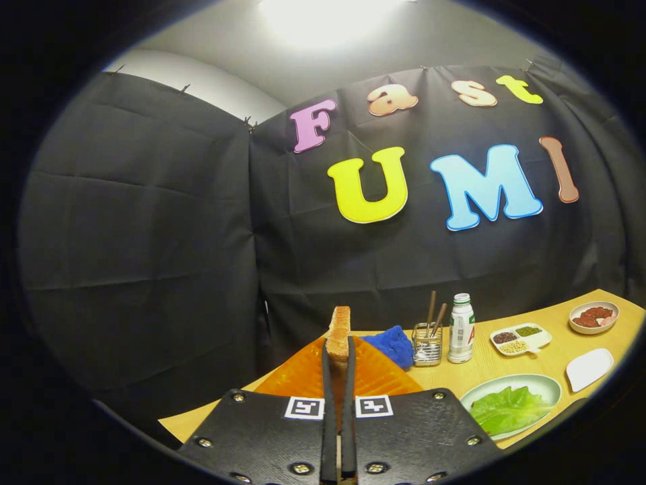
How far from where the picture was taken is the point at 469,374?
0.33 m

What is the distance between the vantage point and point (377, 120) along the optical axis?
788 millimetres

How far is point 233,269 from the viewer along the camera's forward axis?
932 millimetres

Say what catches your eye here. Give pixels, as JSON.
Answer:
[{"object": "plate", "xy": [546, 385]}, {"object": "orange mat", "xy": [301, 374]}]

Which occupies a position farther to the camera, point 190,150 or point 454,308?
point 190,150

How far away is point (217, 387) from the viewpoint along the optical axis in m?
0.65

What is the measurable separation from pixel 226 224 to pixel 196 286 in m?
0.35

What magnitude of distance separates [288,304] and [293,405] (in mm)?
978

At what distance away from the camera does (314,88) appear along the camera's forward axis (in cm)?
163.7

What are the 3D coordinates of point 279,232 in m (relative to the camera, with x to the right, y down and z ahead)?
(-0.202, -0.053, 1.010)

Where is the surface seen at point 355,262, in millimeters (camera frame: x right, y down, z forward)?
(123, 86, 825)

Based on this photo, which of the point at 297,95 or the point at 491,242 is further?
the point at 297,95

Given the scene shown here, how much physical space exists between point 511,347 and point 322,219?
33.15 inches

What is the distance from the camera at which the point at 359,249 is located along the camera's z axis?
2.680 feet

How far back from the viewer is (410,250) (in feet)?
2.36

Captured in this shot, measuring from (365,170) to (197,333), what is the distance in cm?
98.1

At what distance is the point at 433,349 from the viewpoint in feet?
1.43

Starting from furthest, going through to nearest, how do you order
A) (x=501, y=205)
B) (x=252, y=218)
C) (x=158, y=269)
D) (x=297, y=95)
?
(x=297, y=95) > (x=252, y=218) > (x=158, y=269) > (x=501, y=205)
